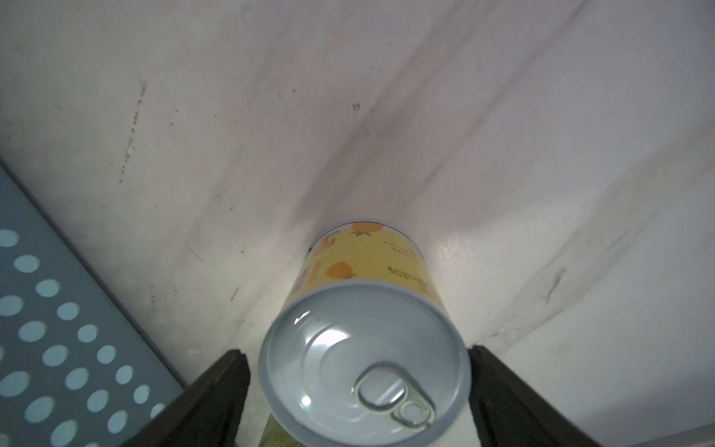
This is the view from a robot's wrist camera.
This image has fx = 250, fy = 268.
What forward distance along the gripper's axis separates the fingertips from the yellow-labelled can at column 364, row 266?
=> 1 centimeter.
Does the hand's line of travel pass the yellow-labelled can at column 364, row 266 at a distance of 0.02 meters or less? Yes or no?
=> No.
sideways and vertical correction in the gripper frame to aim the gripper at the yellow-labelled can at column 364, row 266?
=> It's 0.003 meters to the right and 0.034 meters up in the gripper's frame.
